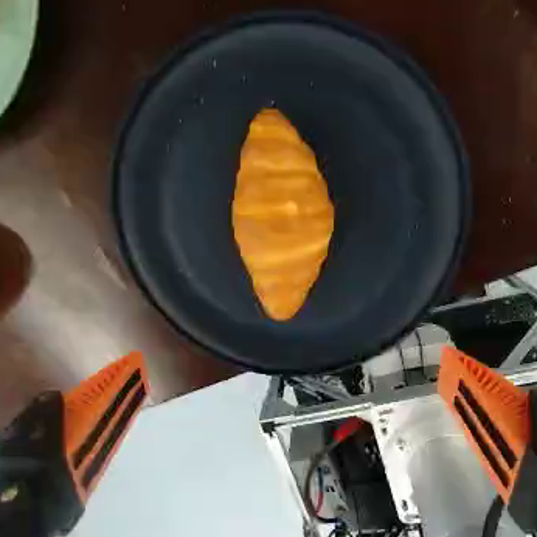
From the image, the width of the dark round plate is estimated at 23.3 cm.
